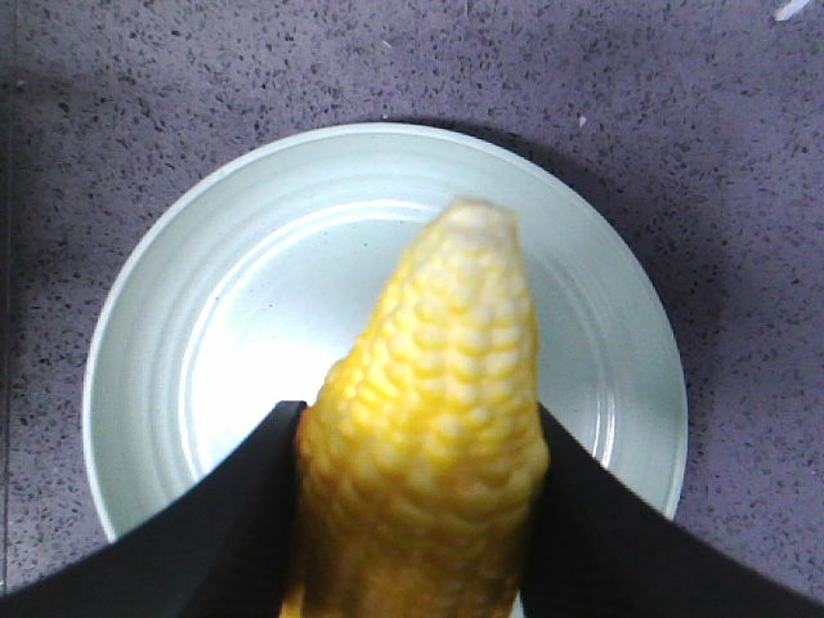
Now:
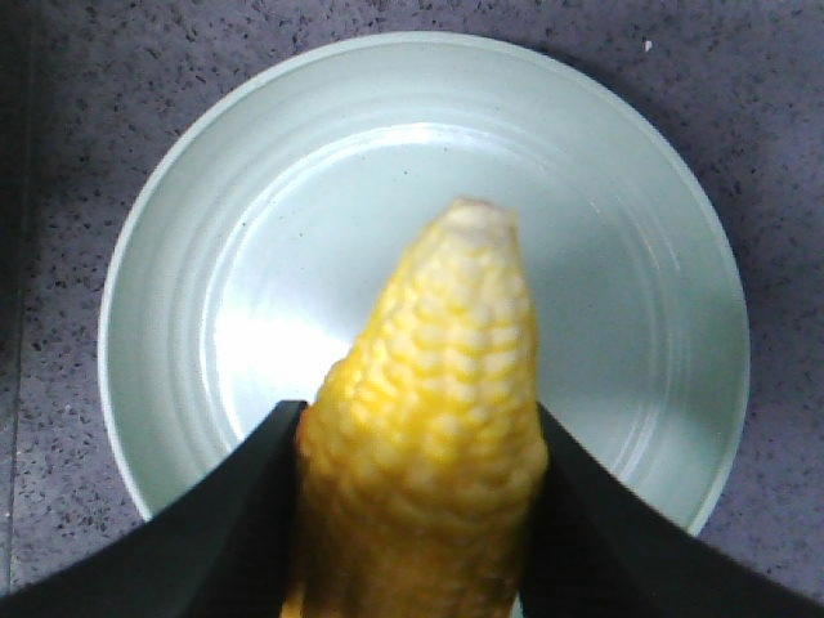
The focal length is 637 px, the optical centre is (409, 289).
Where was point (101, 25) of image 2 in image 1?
[73, 119]
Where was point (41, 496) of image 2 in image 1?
[33, 563]
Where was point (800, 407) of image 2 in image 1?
[742, 445]
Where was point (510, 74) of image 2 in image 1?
[454, 157]
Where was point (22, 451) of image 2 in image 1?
[14, 521]
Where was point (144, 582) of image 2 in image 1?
on the gripper
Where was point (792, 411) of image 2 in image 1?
[735, 449]
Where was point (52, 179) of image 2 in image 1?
[33, 263]
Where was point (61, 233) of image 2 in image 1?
[43, 314]
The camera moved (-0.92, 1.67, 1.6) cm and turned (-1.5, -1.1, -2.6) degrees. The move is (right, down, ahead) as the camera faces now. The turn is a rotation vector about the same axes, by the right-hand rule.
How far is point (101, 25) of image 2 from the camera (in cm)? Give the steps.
Same point in image 1: (73, 119)
Lens distortion: small
Without the rotation = (73, 119) rotated by (1.5, 1.1, 2.6) degrees = (94, 88)
Shift in y = 88 − 25 = 63 px
Pixels from centre = 88 − 289 = -201 px
Depth = (focal length × move down − pixels from centre × move ahead) / shift = (637 × 1.67 − (-201) × 1.6) / 63 = (1063.79 − (-321.6)) / 63 = 1385.39 / 63 = 22.0 cm
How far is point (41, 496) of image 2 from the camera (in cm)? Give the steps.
Same point in image 1: (33, 563)
Lens distortion: small
Without the rotation = (33, 563) rotated by (1.5, 1.1, 2.6) degrees = (42, 524)
Shift in y = 524 − 496 = 28 px
Pixels from centre = 524 − 289 = 235 px
Depth = (focal length × move down − pixels from centre × move ahead) / shift = (637 × 1.67 − 235 × 1.6) / 28 = (1063.79 − 376) / 28 = 687.79 / 28 = 24.6 cm
